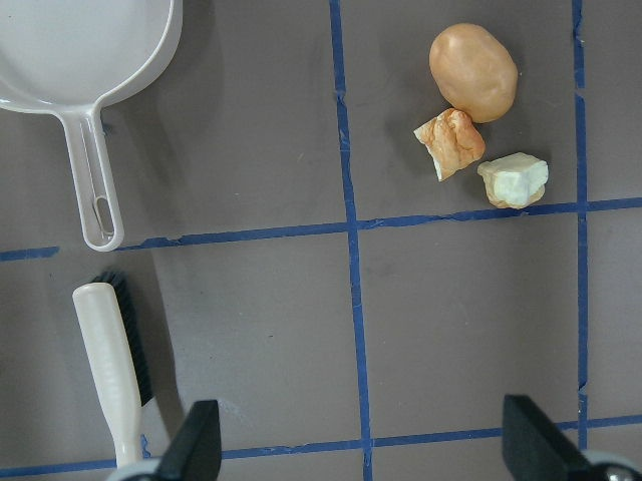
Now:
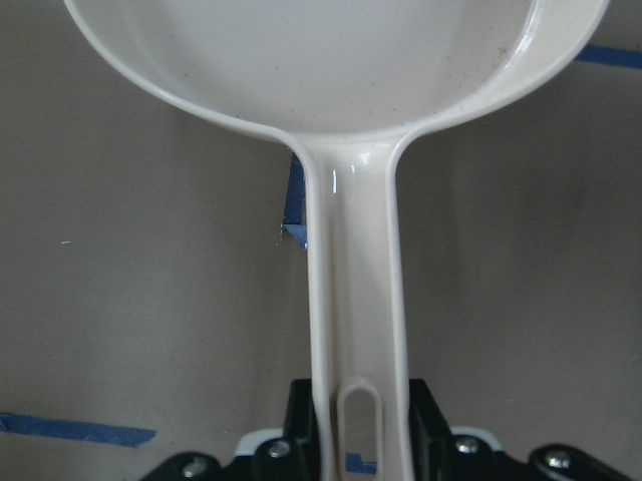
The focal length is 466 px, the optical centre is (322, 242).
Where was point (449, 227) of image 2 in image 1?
[197, 94]
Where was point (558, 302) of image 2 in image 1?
[271, 122]
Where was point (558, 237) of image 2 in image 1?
[261, 83]
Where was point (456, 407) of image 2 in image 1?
[231, 196]
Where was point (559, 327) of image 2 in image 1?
[276, 136]
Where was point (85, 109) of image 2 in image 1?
out of view
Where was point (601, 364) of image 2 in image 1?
[307, 151]
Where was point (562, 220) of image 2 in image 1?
[261, 72]
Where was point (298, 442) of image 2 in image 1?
on the gripper
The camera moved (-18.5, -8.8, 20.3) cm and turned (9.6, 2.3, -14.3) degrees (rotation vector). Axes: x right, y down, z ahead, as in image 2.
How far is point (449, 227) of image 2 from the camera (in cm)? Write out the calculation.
In image 1: (197, 94)
Lens distortion: small
Without the rotation = (197, 94) rotated by (-9.6, -2.3, 14.3) degrees = (213, 147)
Parallax in x = 213 - 449 = -236 px
Pixels from centre = 213 - 322 = -109 px
Depth = (focal length * move right - pixels from centre * move ahead) / parallax = (466 * (-18.5) - (-109) * 20.3) / (-236) = (-8621 - (-2212.7)) / (-236) = -6408.3 / (-236) = 27.2 cm
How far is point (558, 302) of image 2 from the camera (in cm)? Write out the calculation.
In image 1: (271, 122)
Lens distortion: small
Without the rotation = (271, 122) rotated by (-9.6, -2.3, 14.3) degrees = (275, 191)
Parallax in x = 275 - 558 = -283 px
Pixels from centre = 275 - 322 = -47 px
Depth = (focal length * move right - pixels from centre * move ahead) / parallax = (466 * (-18.5) - (-47) * 20.3) / (-283) = (-8621 - (-954.1)) / (-283) = -7666.9 / (-283) = 27.1 cm
